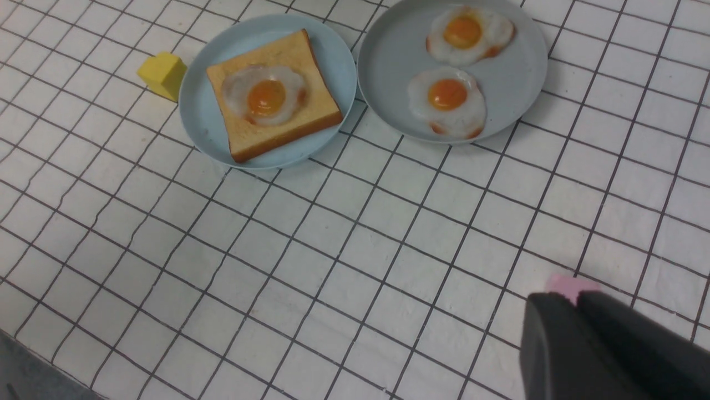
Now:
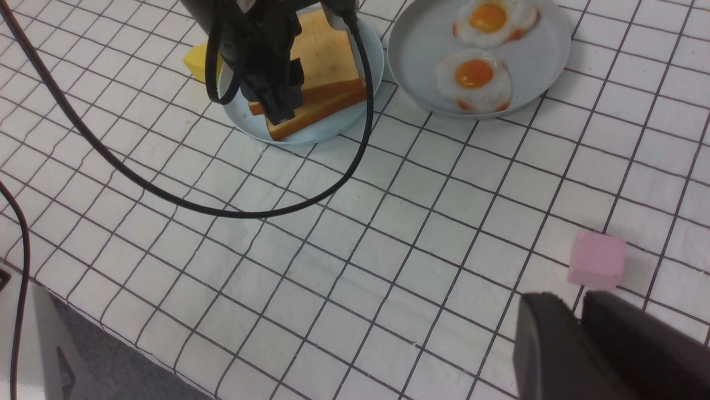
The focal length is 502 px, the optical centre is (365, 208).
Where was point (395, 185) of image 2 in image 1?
[365, 215]
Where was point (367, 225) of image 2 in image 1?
[336, 259]
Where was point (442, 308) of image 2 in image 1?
[413, 350]
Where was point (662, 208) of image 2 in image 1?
[636, 245]
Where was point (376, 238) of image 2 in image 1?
[345, 272]
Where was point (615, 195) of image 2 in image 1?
[590, 230]
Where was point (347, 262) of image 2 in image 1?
[315, 299]
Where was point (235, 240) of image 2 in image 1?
[195, 274]
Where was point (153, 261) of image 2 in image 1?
[108, 296]
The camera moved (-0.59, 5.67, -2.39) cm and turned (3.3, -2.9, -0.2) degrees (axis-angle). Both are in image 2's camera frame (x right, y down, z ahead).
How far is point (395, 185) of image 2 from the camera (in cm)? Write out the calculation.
In image 1: (365, 215)
Lens distortion: small
Corrected for the turn = (365, 215) rotated by (-3.3, 2.9, 0.2) degrees = (390, 244)
Shift in y = 244 - 185 = 59 px
Pixels from centre = 244 - 208 = 36 px
Depth = (focal length * move down - pixels from centre * move ahead) / shift = (502 * 5.67 - 36 * (-2.39)) / 59 = (2846.34 - (-86.04)) / 59 = 2932.38 / 59 = 49.7 cm
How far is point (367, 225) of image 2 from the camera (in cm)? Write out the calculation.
In image 1: (336, 259)
Lens distortion: small
Corrected for the turn = (336, 259) rotated by (-3.3, 2.9, 0.2) degrees = (361, 288)
Shift in y = 288 - 225 = 63 px
Pixels from centre = 288 - 208 = 80 px
Depth = (focal length * move down - pixels from centre * move ahead) / shift = (502 * 5.67 - 80 * (-2.39)) / 63 = (2846.34 - (-191.2)) / 63 = 3037.54 / 63 = 48.2 cm
